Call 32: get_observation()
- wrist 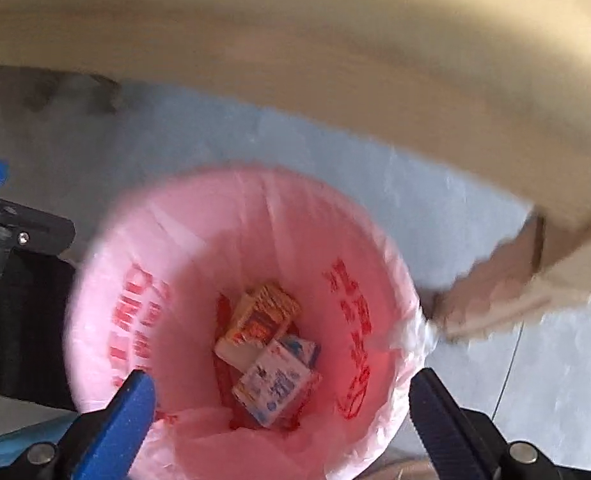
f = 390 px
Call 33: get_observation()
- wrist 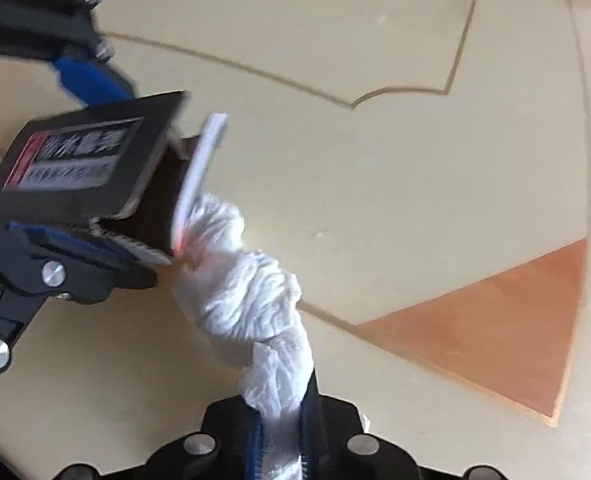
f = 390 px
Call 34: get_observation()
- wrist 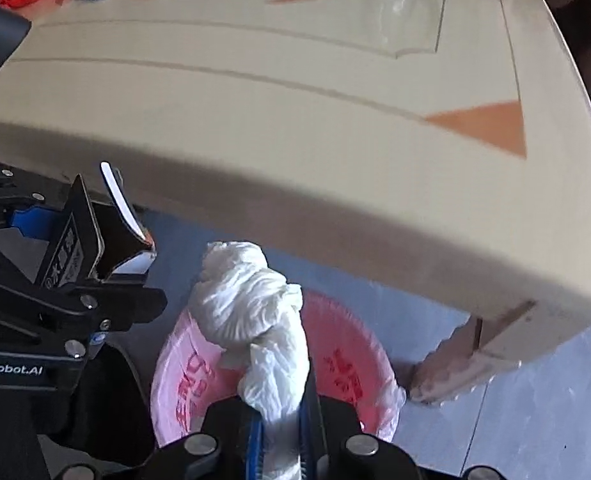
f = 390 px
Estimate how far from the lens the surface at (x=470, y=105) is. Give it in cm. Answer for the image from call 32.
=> 14.5 centimeters
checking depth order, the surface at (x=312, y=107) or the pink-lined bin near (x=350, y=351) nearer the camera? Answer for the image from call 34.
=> the surface at (x=312, y=107)
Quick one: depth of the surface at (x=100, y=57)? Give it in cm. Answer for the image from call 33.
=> 12.4 centimeters
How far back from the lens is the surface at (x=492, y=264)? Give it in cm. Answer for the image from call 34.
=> 25.2 centimeters
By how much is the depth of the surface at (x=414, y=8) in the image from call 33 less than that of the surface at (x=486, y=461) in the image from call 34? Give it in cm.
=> 32.4 centimeters
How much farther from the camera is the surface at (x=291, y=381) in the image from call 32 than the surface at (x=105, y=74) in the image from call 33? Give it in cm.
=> 28.6 centimeters
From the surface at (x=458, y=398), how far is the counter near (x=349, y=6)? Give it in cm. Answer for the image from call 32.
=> 51.3 centimeters
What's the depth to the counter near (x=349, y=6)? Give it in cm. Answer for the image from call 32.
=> 12.3 centimeters
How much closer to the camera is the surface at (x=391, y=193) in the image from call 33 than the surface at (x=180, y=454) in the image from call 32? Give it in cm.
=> 10.2 centimeters
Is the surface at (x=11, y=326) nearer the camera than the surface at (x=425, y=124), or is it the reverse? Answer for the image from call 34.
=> the surface at (x=11, y=326)
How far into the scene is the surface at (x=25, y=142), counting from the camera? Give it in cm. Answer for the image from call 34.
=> 33.9 centimeters
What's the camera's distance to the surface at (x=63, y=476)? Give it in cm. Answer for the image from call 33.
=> 5.8 centimeters
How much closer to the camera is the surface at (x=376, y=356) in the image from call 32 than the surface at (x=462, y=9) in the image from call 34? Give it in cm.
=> 18.7 centimeters
